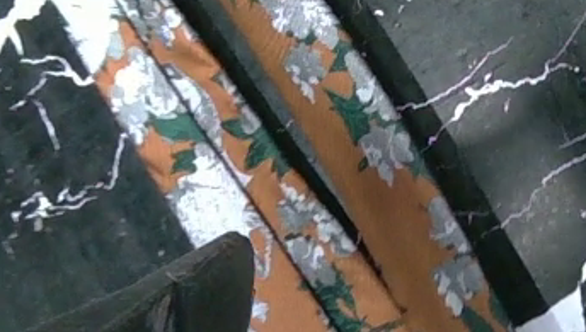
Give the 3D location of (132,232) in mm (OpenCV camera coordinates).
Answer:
(-48, 20, 244)

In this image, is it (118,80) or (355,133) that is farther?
(118,80)

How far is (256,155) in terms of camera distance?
209mm

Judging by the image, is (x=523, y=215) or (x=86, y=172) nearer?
(x=523, y=215)

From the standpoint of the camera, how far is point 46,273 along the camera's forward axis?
264 mm

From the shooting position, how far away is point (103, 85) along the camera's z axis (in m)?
0.231

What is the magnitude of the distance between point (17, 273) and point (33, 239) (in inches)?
0.58

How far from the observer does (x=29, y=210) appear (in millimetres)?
263

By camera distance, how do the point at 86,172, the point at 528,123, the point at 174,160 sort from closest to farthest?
the point at 528,123, the point at 174,160, the point at 86,172

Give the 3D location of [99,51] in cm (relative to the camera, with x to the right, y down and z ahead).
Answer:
(-5.4, -3.3, 23.0)

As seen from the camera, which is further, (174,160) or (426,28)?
(174,160)

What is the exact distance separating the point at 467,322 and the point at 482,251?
0.022 metres

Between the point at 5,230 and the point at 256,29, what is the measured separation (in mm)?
124

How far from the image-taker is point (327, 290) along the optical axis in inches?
8.18

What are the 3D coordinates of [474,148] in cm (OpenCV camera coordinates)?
(4.6, -0.4, 18.4)

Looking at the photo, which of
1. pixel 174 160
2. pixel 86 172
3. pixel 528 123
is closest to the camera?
pixel 528 123

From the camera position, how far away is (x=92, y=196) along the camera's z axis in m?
0.249

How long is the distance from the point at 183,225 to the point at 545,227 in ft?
0.348

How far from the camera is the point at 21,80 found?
0.256 metres

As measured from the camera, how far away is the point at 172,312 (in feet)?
0.353

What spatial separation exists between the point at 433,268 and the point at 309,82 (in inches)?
2.21

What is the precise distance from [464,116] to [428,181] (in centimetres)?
2.1

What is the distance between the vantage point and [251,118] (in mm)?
207
